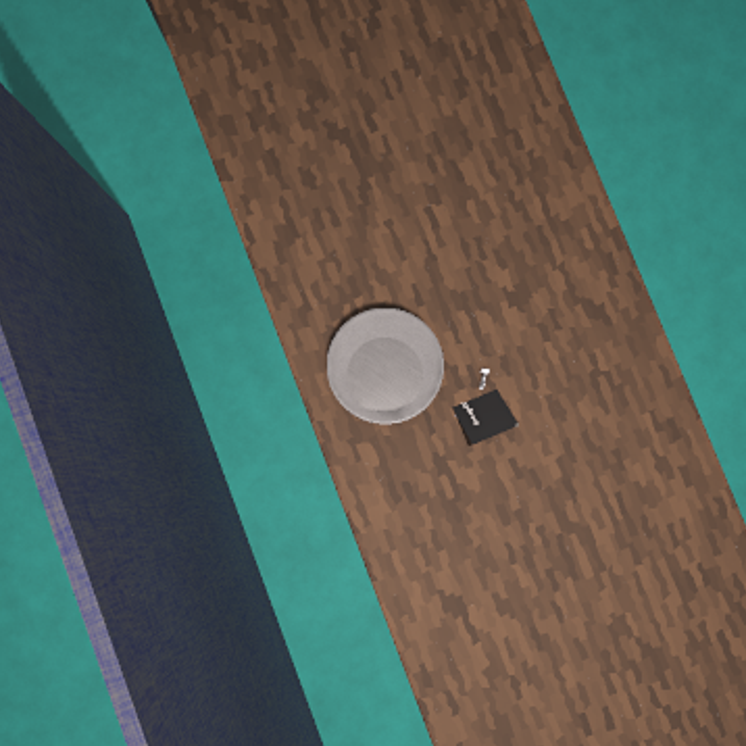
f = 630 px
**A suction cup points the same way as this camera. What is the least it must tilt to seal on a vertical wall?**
81°.

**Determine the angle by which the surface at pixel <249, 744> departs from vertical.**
0°.

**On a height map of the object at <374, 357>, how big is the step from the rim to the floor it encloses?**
7 centimetres.

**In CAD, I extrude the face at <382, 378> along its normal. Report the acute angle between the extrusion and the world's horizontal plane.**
90°.

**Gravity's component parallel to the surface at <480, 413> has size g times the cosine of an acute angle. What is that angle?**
56°.

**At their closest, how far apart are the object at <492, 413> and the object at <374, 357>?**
4 centimetres.

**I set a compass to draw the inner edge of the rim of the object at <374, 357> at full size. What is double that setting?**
14 centimetres.

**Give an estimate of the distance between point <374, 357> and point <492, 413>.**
18 centimetres.

